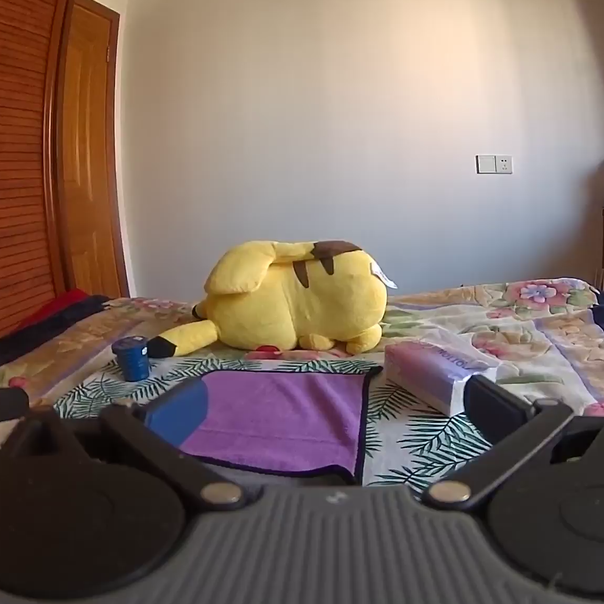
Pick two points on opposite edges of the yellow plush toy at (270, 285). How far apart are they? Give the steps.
Physical size: about 21.6 cm
Edges: (270, 241), (272, 346)
Size in the image = sqrt((272 - 270)^2 + (346 - 241)^2) = 105 px
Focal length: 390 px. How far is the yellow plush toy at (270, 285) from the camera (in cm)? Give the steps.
Depth = focal length * physical size / size in the image = 390 * 21.6 / 105 = 80.2 cm
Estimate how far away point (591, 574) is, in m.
0.033
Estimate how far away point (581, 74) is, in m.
1.414
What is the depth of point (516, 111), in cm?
152.9
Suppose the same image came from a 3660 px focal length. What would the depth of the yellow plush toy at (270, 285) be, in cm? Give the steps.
Depth = focal length * physical size / size in the image = 3660 * 21.6 / 105 = 752.9 cm
